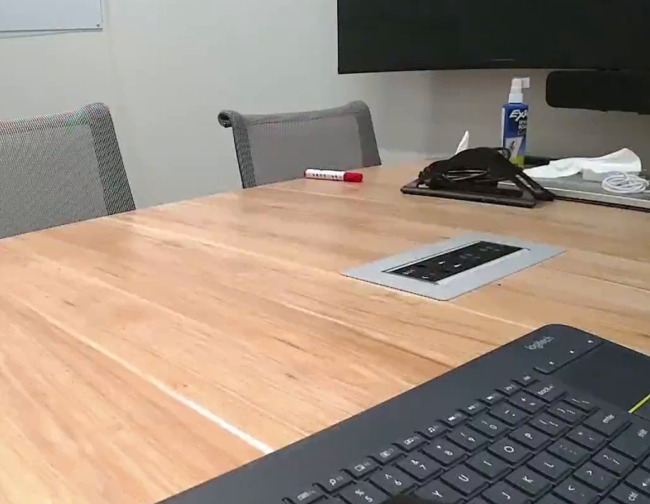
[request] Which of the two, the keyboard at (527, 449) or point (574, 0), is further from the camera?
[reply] Point (574, 0), by depth.
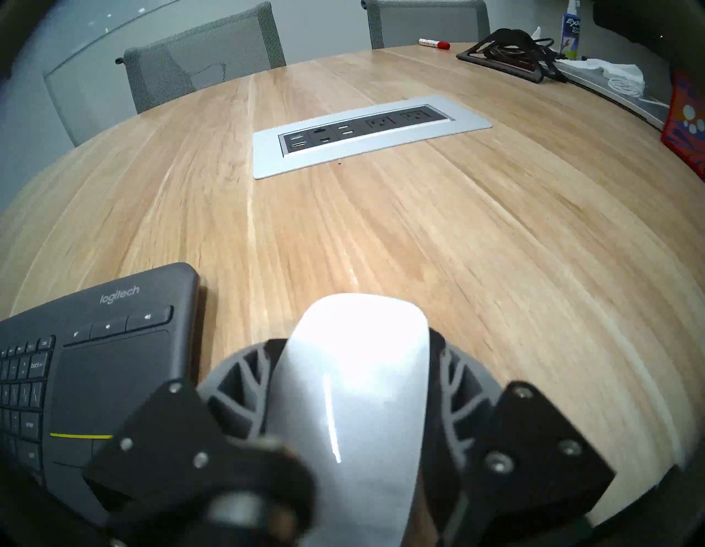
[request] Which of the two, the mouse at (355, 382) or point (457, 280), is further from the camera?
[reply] Point (457, 280), by depth.
